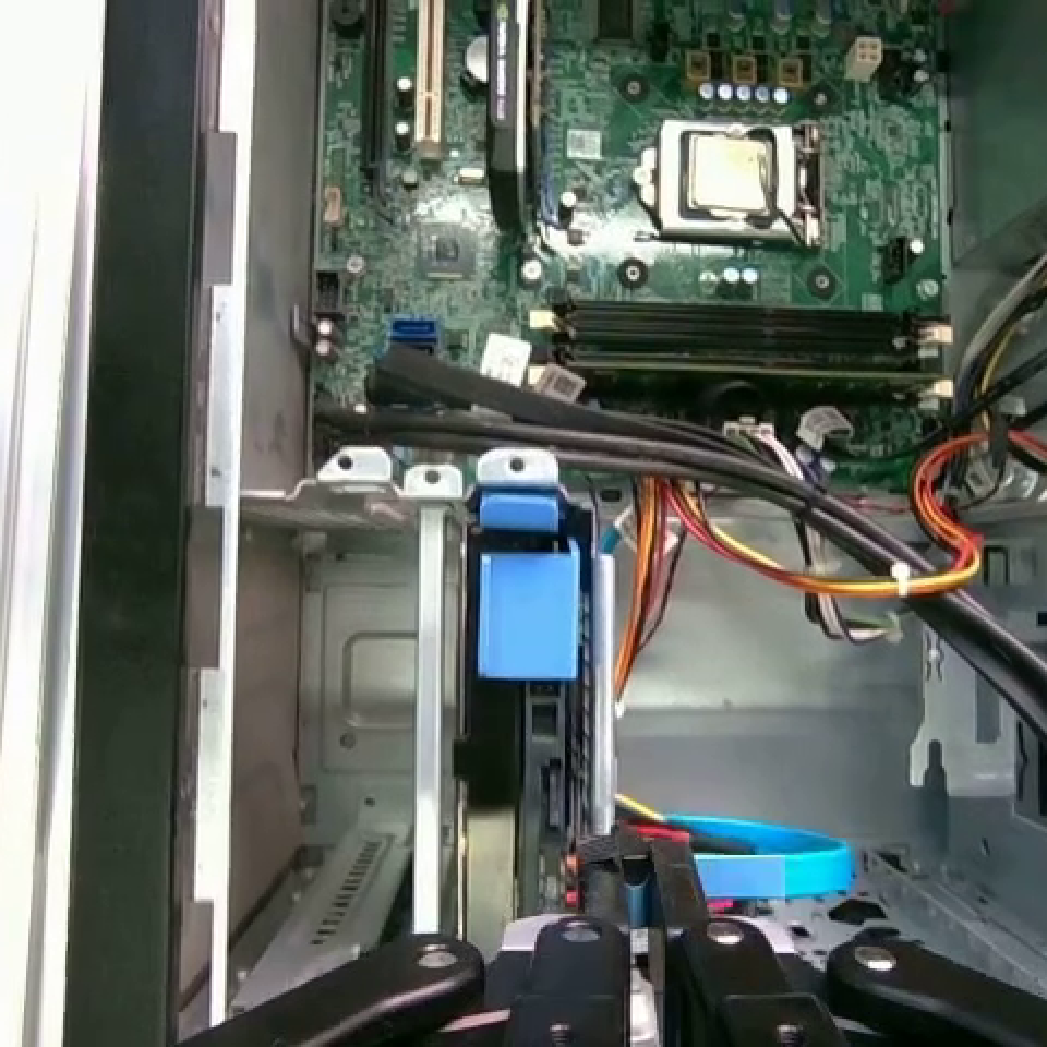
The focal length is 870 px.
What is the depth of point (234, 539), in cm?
17.0
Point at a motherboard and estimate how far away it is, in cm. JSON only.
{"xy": [635, 206], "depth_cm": 33.3}
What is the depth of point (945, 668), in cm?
28.9
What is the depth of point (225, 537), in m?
0.169
